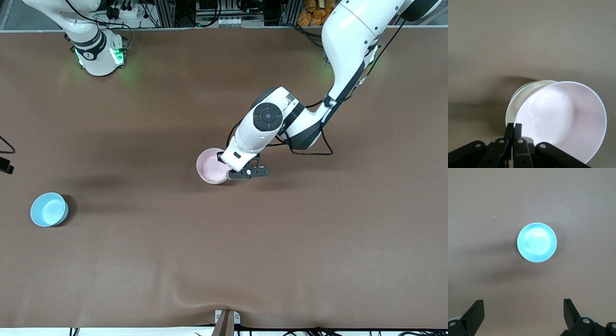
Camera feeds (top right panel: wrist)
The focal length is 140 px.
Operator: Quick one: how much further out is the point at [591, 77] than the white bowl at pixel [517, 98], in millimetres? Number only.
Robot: 64
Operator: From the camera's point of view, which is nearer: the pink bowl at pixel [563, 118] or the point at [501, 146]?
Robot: point at [501, 146]
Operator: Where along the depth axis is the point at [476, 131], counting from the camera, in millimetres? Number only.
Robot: 231
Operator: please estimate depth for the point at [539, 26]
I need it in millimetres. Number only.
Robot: 224
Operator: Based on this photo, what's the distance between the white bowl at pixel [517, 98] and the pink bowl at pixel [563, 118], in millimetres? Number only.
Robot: 75
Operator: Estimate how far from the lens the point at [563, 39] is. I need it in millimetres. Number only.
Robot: 239
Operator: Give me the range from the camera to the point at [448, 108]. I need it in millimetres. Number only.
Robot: 211
